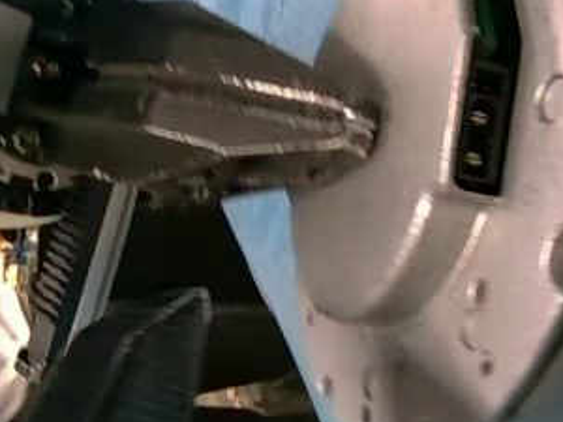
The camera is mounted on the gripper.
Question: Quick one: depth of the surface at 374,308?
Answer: around 102 mm

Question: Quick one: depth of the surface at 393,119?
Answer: around 100 mm

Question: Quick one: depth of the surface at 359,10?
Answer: around 117 mm

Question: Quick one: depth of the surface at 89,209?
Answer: around 157 mm

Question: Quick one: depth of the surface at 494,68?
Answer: around 86 mm

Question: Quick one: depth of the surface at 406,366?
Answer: around 103 mm

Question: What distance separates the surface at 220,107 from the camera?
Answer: around 106 mm

